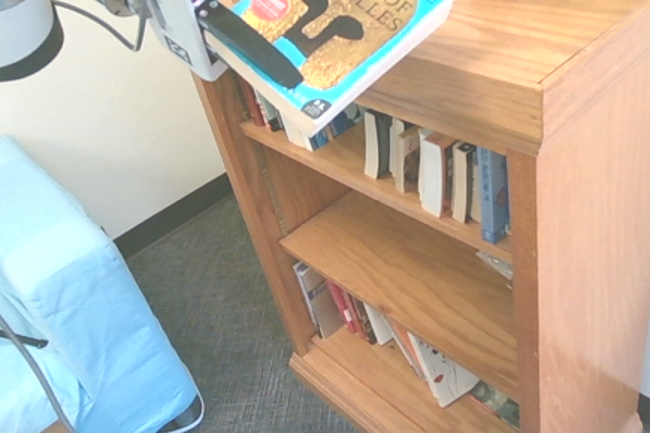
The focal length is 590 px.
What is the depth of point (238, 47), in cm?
49.8
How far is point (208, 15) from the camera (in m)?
0.494
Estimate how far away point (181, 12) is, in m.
0.492
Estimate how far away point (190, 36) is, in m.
0.529
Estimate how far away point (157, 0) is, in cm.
50.5
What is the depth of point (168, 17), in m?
0.524
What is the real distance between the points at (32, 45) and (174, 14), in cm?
15.0
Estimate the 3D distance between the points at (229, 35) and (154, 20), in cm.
10.9
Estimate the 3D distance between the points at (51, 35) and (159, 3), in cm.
13.4
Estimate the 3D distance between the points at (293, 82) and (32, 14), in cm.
23.7
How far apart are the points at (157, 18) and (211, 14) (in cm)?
9.3
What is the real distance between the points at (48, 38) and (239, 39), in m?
0.205
